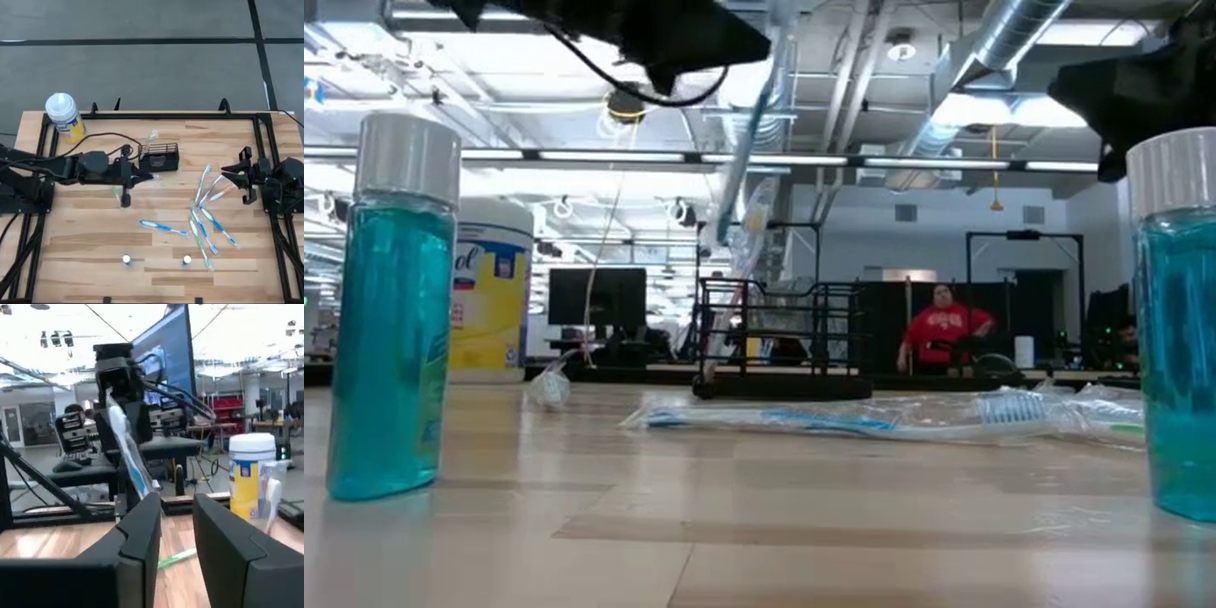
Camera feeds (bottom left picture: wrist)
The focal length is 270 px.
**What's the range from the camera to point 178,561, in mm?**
It's roughly 524 millimeters from the lens.

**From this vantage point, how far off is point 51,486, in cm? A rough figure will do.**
About 73 centimeters from the camera.

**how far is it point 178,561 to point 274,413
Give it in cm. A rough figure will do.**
~533 centimeters

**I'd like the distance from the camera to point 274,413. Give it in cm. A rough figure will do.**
Its depth is about 523 centimeters.

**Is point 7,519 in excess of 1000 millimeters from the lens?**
No

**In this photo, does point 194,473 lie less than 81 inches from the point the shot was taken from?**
No

